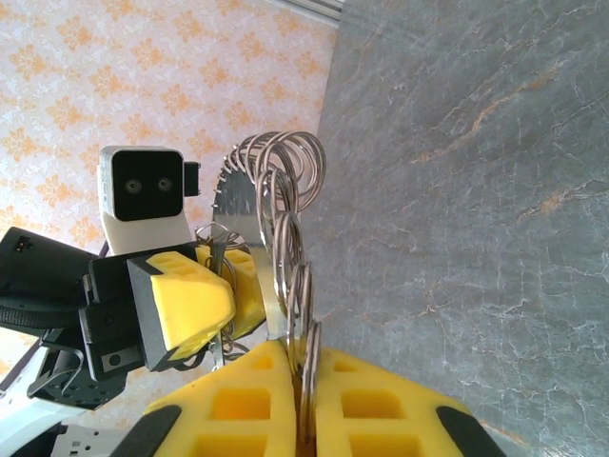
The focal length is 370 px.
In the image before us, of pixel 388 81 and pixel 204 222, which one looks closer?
pixel 388 81

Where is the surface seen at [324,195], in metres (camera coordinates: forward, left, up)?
(0.669, -0.030, 0.053)

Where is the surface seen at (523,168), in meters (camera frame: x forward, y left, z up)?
(0.288, -0.168, 0.044)

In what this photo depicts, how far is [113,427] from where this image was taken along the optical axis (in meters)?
0.732

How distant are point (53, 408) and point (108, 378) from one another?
0.172m

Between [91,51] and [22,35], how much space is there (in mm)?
104

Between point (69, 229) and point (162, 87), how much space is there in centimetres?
32.5

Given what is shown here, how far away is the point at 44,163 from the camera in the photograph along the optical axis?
67.3cm

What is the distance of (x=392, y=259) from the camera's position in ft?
1.441

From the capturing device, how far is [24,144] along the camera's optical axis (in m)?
0.659

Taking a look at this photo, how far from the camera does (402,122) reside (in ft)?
1.521

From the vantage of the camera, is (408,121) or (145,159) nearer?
(145,159)

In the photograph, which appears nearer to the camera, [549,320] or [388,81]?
[549,320]

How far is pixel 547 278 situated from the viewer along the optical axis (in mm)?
257

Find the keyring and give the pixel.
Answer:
[249, 239]

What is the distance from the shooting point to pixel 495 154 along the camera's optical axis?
1.040 ft

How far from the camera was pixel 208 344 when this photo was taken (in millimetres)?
194

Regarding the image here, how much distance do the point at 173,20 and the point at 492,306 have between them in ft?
2.400
